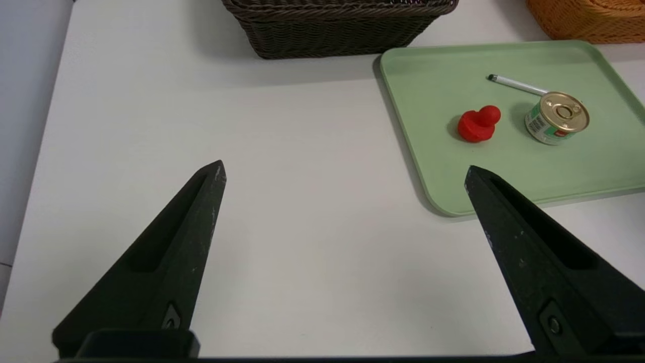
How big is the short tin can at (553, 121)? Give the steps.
True size ≈ 7.5 cm
Edges: (537, 139), (576, 99)
Size in pixels = √((576 − 537)² + (139 − 99)²) = 56 px
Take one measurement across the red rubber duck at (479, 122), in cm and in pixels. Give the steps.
True size ≈ 3.8 cm
Edges: (476, 111), (484, 140)
Size in pixels = √((484 − 476)² + (140 − 111)²) = 30 px
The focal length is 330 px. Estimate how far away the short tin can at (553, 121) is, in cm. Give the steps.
Distance = focal length × true size / size in pixels = 330 × 7.5 / 56 = 44.2 cm
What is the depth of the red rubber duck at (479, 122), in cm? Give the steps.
Distance = focal length × true size / size in pixels = 330 × 3.8 / 30 = 41.8 cm
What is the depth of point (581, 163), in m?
0.419
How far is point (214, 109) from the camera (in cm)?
40.8
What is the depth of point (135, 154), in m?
0.370
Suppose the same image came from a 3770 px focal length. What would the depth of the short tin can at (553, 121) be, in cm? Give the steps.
Distance = focal length × true size / size in pixels = 3770 × 7.5 / 56 = 504.9 cm
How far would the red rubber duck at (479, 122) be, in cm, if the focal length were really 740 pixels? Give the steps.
Distance = focal length × true size / size in pixels = 740 × 3.8 / 30 = 93.7 cm
